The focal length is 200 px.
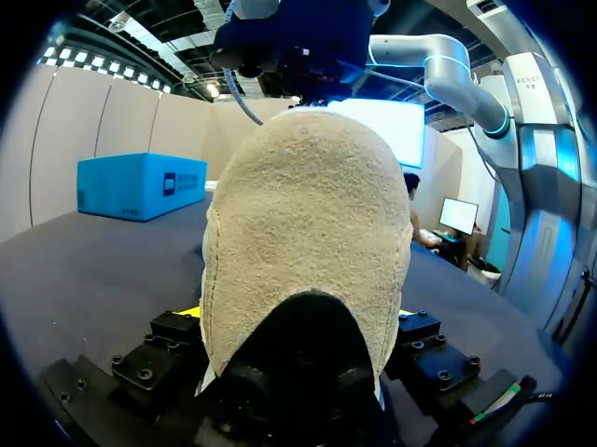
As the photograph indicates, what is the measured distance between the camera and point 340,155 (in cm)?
6.0

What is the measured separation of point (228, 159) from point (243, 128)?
1.529ft

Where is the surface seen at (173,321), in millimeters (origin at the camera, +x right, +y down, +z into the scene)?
(-51, 38, 62)

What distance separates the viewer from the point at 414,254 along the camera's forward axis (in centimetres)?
35.9

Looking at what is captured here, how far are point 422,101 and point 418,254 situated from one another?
4.422 meters

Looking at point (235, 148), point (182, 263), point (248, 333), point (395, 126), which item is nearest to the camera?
point (248, 333)

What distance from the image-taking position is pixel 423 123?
4.441ft

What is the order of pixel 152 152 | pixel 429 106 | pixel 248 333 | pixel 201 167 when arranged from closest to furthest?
1. pixel 248 333
2. pixel 201 167
3. pixel 152 152
4. pixel 429 106

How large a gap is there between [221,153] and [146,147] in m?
1.013

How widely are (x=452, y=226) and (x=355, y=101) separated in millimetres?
1887

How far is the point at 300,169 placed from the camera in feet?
0.197

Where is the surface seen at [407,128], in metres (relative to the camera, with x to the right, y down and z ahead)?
(1.015, -0.913, 1.447)

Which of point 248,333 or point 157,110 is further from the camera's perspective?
point 157,110

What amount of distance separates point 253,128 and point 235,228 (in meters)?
2.587

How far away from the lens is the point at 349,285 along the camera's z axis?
2.20 inches

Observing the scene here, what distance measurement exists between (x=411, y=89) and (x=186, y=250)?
483.9 centimetres

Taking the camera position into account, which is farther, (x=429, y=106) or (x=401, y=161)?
(x=429, y=106)

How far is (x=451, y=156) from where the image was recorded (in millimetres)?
2014

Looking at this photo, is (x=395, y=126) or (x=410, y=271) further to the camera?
(x=395, y=126)

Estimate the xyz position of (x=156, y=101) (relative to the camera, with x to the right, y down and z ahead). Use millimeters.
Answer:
(-1661, -1489, 1516)

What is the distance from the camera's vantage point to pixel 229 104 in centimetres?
218.3

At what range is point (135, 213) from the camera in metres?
0.303

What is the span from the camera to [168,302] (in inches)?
5.25
